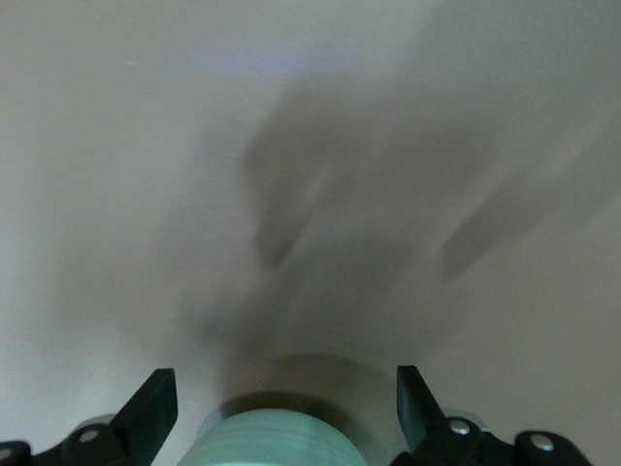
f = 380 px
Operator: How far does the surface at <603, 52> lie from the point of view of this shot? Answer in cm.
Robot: 14.0 centimeters
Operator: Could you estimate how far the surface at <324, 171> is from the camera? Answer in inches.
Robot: 6.7 inches
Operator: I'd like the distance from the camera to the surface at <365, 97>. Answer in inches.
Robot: 6.1 inches
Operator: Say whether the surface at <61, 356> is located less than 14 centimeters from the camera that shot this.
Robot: no
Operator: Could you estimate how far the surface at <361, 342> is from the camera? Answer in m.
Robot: 0.213 meters
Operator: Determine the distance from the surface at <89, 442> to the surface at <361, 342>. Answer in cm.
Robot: 14.3 centimeters
